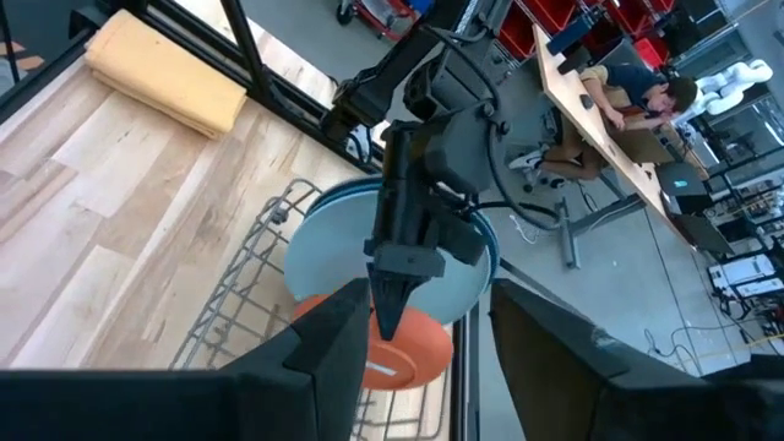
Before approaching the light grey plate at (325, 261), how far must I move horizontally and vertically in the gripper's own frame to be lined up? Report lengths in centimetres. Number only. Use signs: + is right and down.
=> -10, 16
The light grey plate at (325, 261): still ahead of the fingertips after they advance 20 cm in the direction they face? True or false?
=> true
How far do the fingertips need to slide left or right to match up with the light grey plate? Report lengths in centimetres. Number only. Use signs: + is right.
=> -10
